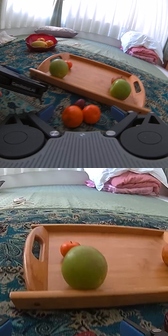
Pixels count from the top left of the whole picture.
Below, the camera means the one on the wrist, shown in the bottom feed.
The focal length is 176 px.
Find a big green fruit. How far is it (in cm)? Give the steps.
Pixel: (84, 267)
Edges: (61, 266), (107, 264)
Apparent span = √((107 - 61)² + (266 - 264)²) = 46 px
Actual span ≈ 5.7 cm
Depth = focal length × actual span / apparent span = 176 × 5.7 / 46 = 21.8 cm
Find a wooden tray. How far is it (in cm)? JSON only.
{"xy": [129, 291], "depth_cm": 20.8}
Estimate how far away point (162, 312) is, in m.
0.212
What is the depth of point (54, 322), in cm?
19.9
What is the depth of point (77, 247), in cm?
21.4
